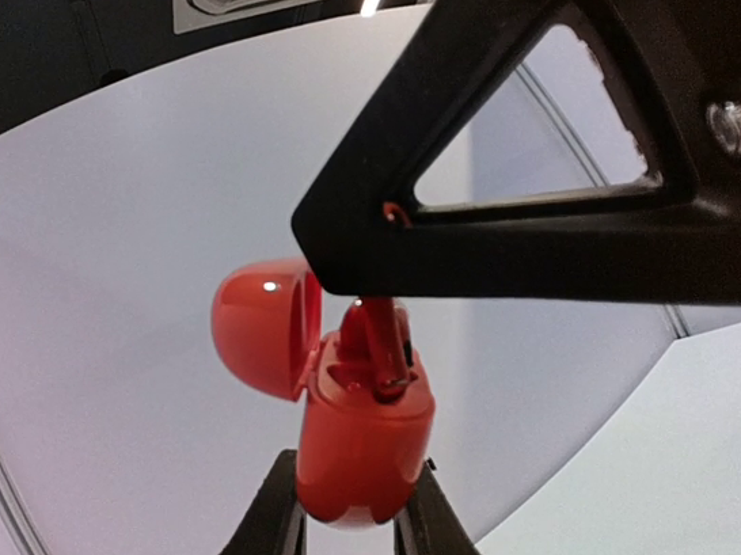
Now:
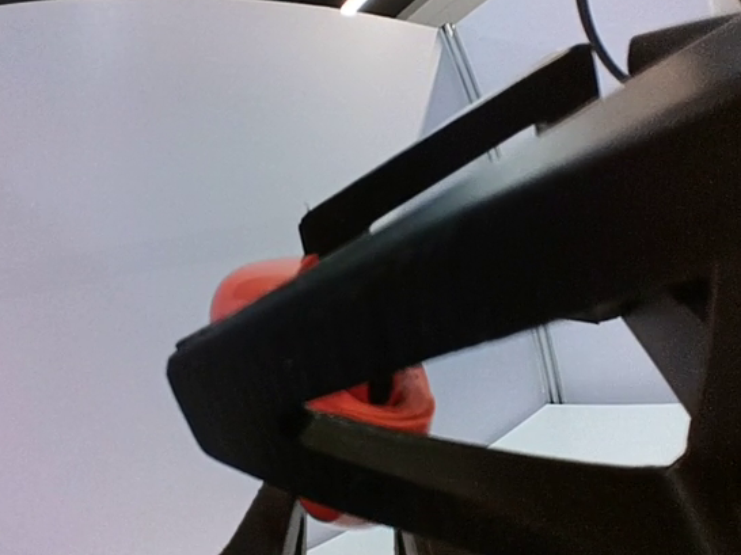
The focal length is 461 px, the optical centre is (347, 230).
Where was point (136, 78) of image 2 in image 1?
[178, 146]
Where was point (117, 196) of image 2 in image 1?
[194, 261]
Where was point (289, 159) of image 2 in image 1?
hidden
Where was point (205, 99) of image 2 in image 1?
[250, 145]
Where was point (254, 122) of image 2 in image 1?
[304, 151]
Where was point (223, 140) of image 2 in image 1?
[279, 177]
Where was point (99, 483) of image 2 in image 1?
hidden
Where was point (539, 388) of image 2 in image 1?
[663, 326]
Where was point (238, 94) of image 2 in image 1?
[280, 129]
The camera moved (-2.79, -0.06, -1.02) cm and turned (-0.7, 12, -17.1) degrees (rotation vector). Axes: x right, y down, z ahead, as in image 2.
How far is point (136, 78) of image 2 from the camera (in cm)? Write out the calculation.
In image 1: (178, 146)
Lens distortion: too large to triangulate
Depth by eye ≈ 63.5 cm
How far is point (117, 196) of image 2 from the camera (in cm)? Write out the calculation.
In image 1: (194, 261)
Lens distortion: too large to triangulate
Depth by eye ≈ 59.0 cm
